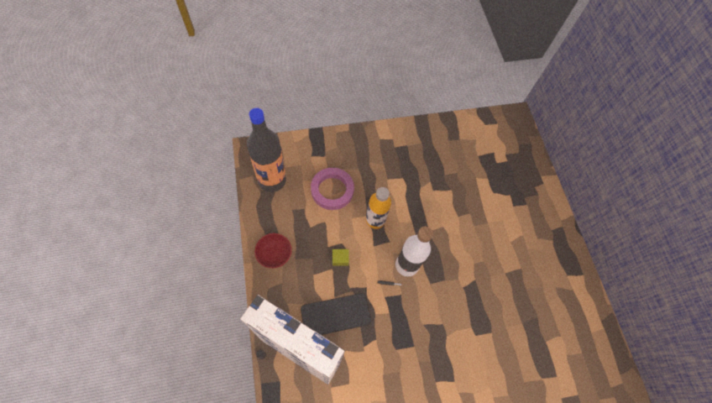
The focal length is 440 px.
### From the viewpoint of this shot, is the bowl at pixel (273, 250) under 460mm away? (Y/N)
N

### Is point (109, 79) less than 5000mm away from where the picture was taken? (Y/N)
Y

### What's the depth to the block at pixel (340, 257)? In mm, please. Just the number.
1098

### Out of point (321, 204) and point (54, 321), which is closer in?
point (321, 204)

